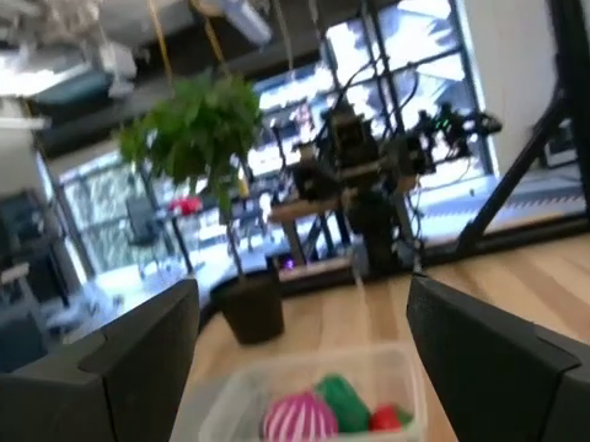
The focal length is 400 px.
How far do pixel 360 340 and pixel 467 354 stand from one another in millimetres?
505

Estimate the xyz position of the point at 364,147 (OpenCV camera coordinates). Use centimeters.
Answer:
(10.4, -11.1, 61.7)

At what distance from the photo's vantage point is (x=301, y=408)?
0.962 feet

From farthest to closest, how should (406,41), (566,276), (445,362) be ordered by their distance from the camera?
1. (406,41)
2. (566,276)
3. (445,362)

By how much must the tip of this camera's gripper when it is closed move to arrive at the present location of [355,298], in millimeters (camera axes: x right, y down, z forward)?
(104, 117, 599)

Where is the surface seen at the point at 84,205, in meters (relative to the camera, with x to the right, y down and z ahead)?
(-2.578, -0.190, 4.664)

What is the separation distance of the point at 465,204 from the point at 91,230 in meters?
4.159

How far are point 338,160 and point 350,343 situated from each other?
272mm

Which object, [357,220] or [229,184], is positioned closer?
[229,184]

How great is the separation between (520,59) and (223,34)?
2986mm

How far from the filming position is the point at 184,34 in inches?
176.09

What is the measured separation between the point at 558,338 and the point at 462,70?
443.3 centimetres

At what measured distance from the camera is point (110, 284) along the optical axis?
474.2 centimetres

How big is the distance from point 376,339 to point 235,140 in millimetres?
345

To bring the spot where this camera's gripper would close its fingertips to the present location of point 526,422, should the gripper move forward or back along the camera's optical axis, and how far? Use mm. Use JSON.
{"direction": "back", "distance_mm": 43}

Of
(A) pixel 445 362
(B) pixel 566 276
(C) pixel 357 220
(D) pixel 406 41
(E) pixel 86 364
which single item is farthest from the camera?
(D) pixel 406 41

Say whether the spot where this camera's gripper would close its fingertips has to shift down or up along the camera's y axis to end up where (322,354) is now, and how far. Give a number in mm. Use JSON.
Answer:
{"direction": "down", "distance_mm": 108}

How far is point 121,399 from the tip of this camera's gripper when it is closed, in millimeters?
57

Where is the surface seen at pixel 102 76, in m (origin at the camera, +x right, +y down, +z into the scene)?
(-2.200, -1.653, 4.385)

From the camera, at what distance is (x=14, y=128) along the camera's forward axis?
4.361m

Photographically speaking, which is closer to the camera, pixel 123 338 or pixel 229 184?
pixel 123 338

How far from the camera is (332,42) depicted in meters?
4.125

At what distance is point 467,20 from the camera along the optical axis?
12.554 ft

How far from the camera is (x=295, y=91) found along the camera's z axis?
433.5 centimetres

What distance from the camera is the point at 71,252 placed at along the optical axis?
15.044 ft

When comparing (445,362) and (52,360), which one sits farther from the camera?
(445,362)

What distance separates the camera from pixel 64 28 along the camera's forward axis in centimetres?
360.3
